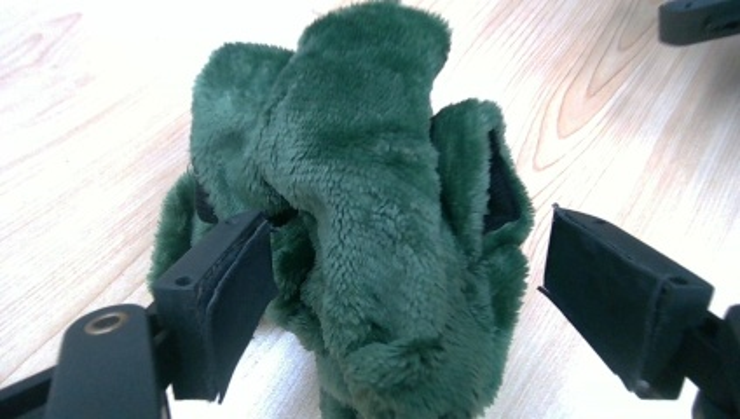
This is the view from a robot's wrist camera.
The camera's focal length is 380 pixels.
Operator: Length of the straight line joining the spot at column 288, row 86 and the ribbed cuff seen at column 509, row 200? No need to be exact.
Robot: not visible
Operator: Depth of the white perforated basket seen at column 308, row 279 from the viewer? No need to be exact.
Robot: not found
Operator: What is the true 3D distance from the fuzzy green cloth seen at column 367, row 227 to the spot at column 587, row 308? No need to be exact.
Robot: 5 cm
